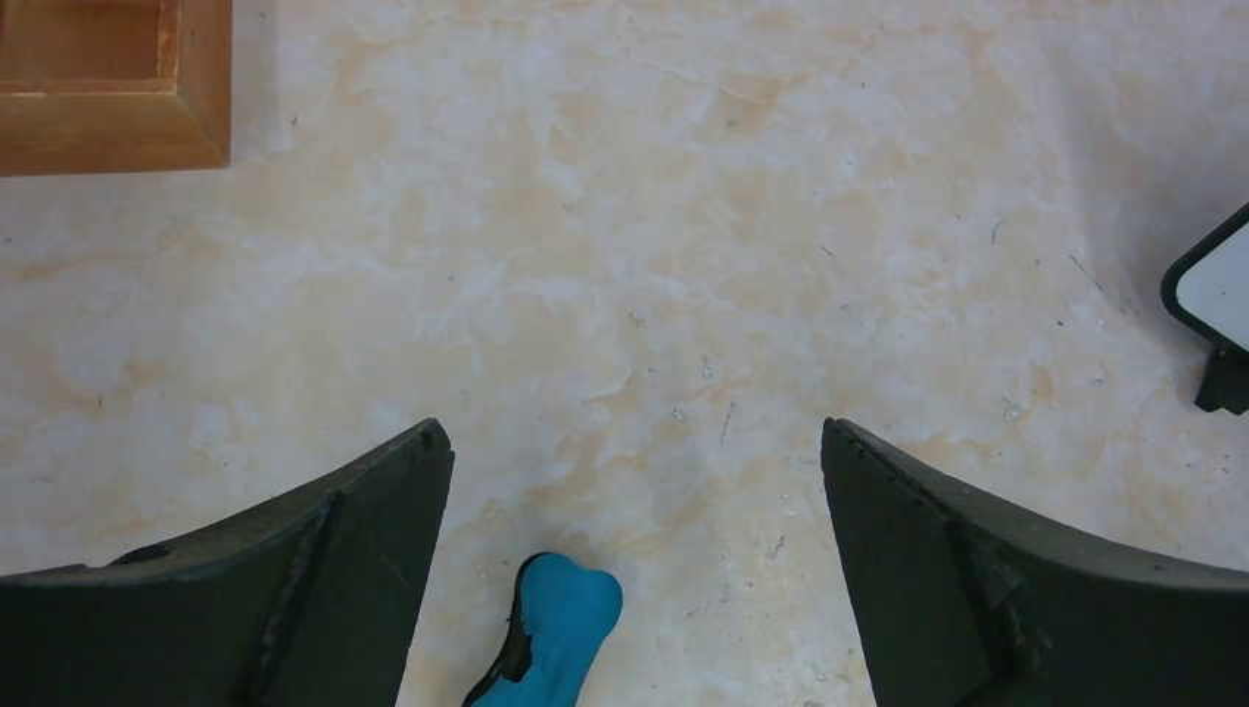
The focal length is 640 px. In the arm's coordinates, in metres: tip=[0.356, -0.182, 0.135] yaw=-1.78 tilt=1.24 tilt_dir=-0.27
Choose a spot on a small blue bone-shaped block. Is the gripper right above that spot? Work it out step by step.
Small blue bone-shaped block: pixel (557, 626)
Where the gripper would land: (586, 503)
Offset right in the image ~ -0.012 m
Offset up in the image ~ -0.045 m
Image right, in the arm's axes = (cos(yaw), sin(yaw)) = (cos(-1.78), sin(-1.78)) = (-0.208, -0.978)
Image up, in the arm's axes = (-sin(yaw), cos(yaw)) = (0.978, -0.208)
Move = offset right * image right + offset up * image up = -0.012 * (-0.208, -0.978) + (-0.045) * (0.978, -0.208) = (-0.042, 0.021) m
New position = tip + move = (0.356, -0.182) + (-0.042, 0.021) = (0.314, -0.161) m
Length of the move = sqrt((-0.042)**2 + 0.021**2) = 0.047 m
Lined up (within 0.02 m)? 0.047 >= 0.02, so no
